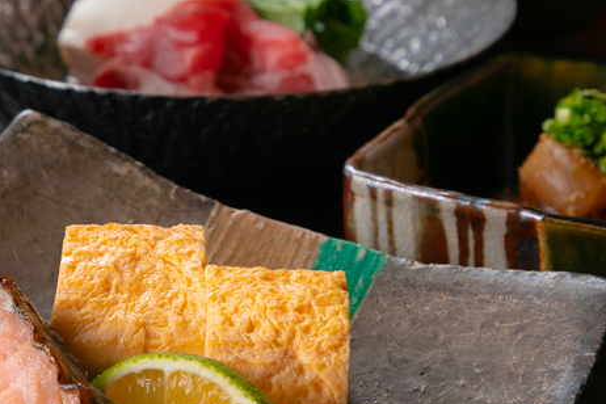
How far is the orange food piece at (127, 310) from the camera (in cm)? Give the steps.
Endpoints: (91, 224), (91, 378)
Physical size ≈ 3.4 cm
Size in pixels = 378 - 224 = 154 px
Focal length ≈ 2230 px
Depth = focal length · physical size / size in pixels = 2230 · 3.4 / 154 = 49.2 cm
